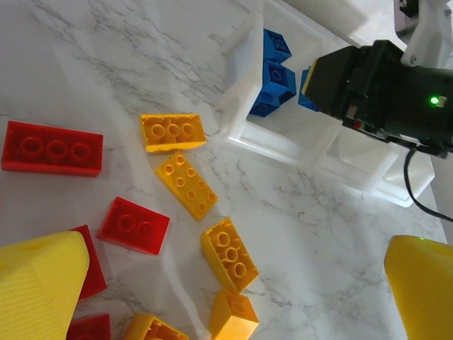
**If the camera moved only as far as the blue lego at (277, 51) is away, would it still fall short of the long red lego at (35, 149)?**
No

**To place a cup beside the blue lego at (277, 51) on the side away from the yellow lego at (177, 174), should it go right or left of the blue lego at (277, 51) in the image?**
Right

**If the yellow lego at (177, 174) and the blue lego at (277, 51) traded places, would the blue lego at (277, 51) then be on the right or left of the yellow lego at (177, 174) in the photo?**
Left

**Where would you grab the long red lego at (35, 149), its left or right side, to pull it out toward the nearest side edge of the image?**
Left

